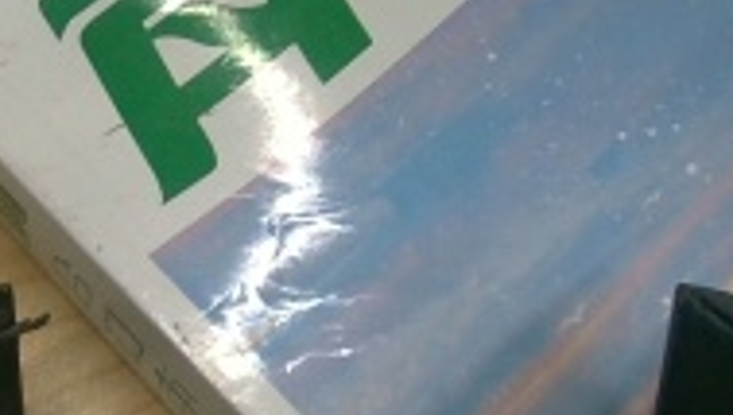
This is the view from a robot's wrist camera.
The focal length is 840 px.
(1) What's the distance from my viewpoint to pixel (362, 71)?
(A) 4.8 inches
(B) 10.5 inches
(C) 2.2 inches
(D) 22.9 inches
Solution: A
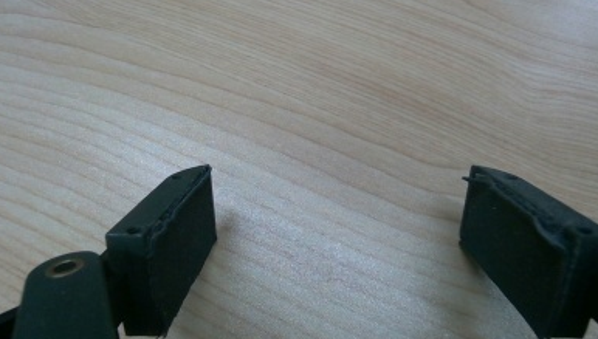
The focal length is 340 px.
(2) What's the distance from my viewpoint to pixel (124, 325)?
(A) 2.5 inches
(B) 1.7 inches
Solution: A
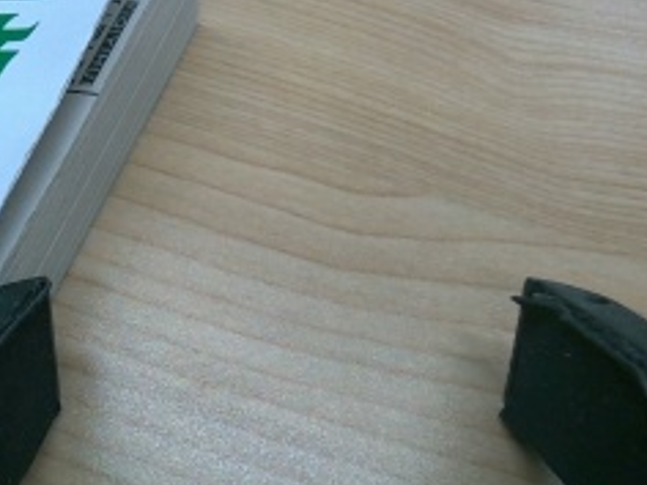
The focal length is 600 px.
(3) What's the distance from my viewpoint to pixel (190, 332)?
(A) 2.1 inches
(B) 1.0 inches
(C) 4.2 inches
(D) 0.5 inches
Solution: C
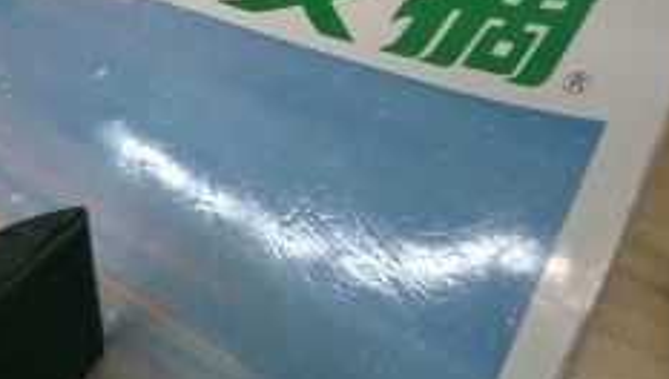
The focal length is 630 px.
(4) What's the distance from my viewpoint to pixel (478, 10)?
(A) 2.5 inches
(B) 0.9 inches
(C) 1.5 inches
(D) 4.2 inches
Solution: D
